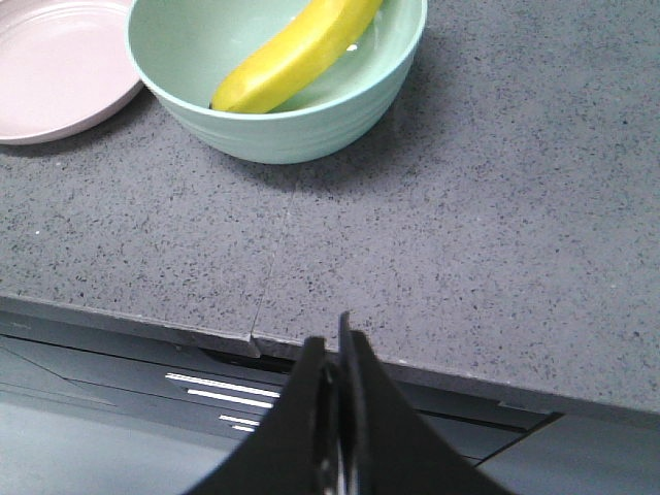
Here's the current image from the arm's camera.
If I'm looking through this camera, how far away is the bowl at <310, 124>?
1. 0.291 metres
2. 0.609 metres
1.
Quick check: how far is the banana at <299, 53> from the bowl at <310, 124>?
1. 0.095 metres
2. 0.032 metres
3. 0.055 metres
1.
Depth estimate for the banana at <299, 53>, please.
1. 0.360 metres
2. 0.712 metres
1.
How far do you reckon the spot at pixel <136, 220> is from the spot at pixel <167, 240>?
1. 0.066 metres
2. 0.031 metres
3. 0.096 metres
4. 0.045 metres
2.
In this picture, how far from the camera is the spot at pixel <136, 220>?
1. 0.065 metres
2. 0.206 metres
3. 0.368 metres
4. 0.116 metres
3.
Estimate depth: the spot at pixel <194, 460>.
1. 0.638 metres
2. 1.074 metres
2.
